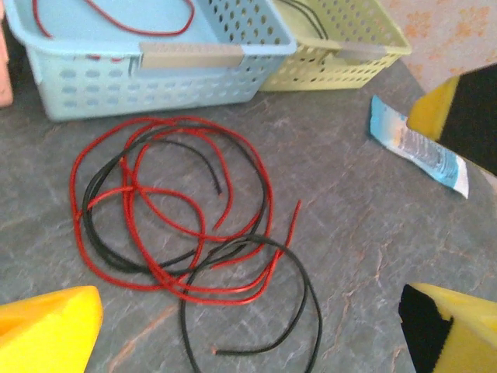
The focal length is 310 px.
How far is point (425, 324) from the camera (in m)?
0.080
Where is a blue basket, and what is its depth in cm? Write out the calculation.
Pixel: (154, 75)
Edges: (29, 60), (283, 60)
Span in pixels = 283 − 29 = 254 px
Physical span ≈ 19.0 cm
Depth = focal length × physical span / span in pixels = 310 × 19.0 / 254 = 23.2 cm
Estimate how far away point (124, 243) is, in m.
0.218
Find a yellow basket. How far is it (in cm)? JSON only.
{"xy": [354, 61], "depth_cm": 35.7}
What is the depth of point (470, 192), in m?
0.449
